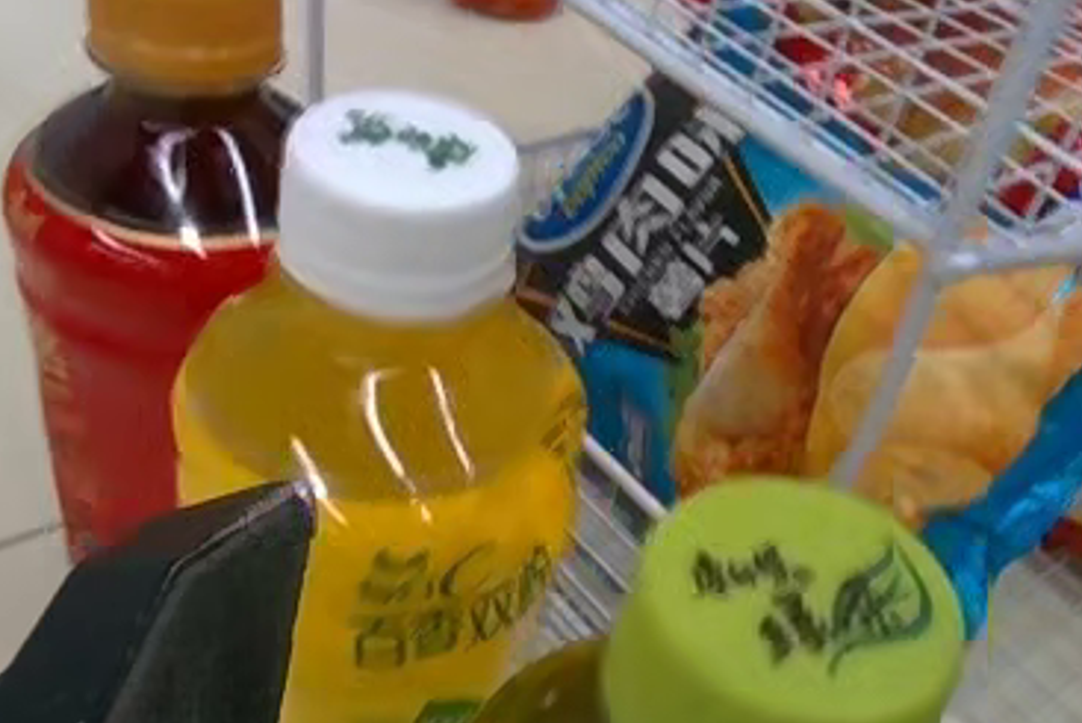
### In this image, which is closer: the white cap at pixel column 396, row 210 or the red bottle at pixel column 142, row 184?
The white cap.

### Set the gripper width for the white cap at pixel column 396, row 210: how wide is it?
2.9 cm.

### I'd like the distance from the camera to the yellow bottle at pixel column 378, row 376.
14.9 cm.

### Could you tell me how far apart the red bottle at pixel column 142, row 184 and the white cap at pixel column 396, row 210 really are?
7.4 cm.

